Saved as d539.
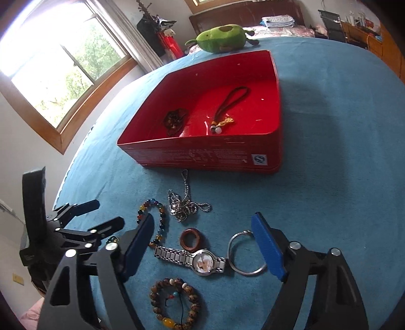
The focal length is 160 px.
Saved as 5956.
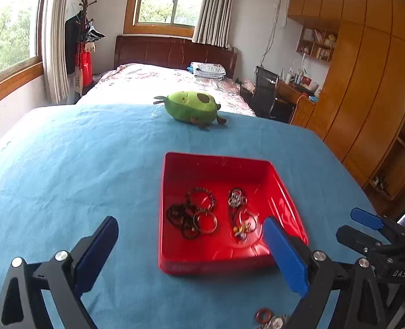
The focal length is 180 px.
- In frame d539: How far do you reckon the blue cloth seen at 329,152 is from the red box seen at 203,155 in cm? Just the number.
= 16.2
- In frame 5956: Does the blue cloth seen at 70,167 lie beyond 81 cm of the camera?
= no
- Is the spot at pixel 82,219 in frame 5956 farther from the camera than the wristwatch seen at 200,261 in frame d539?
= yes
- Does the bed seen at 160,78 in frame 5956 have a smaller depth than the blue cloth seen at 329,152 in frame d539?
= no
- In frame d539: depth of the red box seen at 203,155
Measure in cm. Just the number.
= 17.7
